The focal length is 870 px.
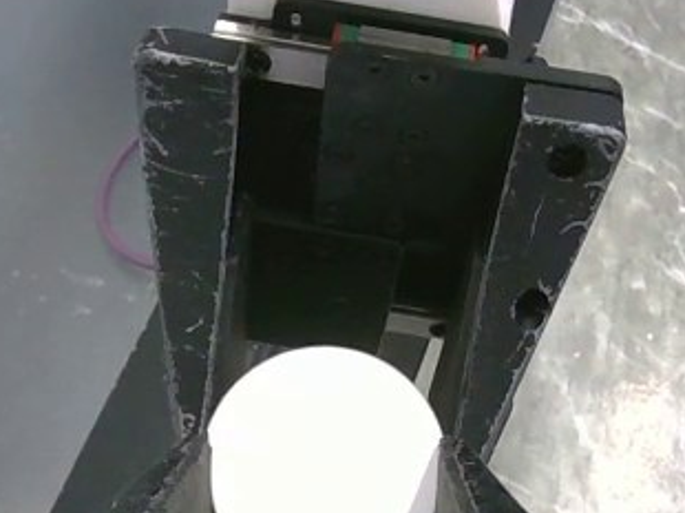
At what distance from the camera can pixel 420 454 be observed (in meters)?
0.141

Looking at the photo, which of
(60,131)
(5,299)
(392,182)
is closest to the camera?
(392,182)

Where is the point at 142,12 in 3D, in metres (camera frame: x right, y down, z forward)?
(-0.142, -0.172, 0.642)

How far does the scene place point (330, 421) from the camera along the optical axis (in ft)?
0.459

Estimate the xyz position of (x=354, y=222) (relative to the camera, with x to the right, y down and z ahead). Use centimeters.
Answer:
(0.3, -0.8, 20.9)

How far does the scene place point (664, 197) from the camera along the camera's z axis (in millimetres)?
543

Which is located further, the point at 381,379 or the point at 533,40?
the point at 533,40

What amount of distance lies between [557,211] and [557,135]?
0.016m

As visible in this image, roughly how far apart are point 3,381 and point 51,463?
61mm

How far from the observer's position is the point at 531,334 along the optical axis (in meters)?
0.185

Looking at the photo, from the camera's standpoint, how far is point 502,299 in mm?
184

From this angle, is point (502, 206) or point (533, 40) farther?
point (533, 40)

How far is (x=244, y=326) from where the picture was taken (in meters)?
0.223

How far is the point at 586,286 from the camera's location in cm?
51.1

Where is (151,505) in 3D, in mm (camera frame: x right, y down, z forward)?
(-24, 32, 108)

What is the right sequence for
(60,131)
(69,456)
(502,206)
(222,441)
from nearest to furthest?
(222,441) < (502,206) < (69,456) < (60,131)

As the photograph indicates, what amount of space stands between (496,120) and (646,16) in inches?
19.63

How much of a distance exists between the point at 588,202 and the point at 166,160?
0.281 ft

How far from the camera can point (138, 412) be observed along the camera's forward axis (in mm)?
474

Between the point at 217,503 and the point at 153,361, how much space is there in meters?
0.365

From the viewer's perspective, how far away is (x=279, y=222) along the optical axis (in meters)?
0.213

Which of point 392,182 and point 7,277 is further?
point 7,277

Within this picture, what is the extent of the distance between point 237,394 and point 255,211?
7.6 centimetres
